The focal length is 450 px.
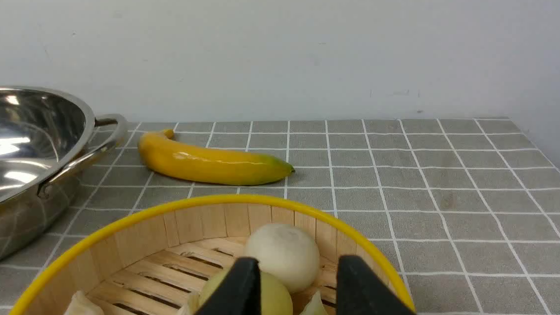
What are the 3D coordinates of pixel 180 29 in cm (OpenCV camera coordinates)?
(-11.7, -15.1, 54.0)

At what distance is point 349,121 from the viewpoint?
22.69 inches

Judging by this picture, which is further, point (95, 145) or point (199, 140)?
point (199, 140)

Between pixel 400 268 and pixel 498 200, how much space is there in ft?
0.457

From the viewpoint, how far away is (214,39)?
54.4cm

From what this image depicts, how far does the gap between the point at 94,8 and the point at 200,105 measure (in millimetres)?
164

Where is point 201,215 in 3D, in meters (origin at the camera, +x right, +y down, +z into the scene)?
(-0.063, 0.047, 0.359)

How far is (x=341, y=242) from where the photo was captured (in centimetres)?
32.8

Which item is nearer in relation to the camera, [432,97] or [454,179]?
[454,179]

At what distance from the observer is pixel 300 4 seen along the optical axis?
1.702 feet

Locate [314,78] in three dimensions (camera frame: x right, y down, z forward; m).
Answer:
(0.044, -0.099, 0.566)

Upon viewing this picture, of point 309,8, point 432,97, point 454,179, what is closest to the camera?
point 454,179

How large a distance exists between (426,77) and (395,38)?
6.6 centimetres

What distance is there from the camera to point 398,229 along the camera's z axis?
388mm

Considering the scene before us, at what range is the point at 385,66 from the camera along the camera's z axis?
55.5 cm

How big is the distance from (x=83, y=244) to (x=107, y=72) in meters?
0.319

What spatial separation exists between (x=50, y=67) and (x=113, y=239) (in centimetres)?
34.1

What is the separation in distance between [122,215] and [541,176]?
414 mm

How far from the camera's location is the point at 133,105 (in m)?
0.595

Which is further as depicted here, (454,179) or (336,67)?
(336,67)

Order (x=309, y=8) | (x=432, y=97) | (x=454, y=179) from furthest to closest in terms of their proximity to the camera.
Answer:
1. (x=432, y=97)
2. (x=309, y=8)
3. (x=454, y=179)

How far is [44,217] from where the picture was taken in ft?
1.259

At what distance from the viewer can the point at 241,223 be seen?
367mm
